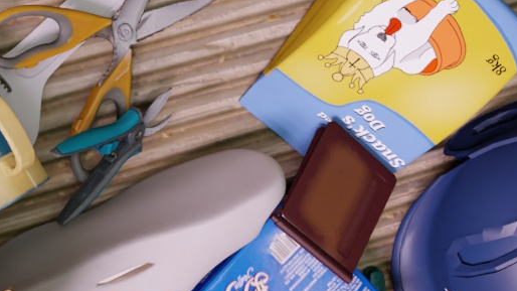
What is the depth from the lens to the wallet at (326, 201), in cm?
78.8
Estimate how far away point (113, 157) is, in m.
0.752
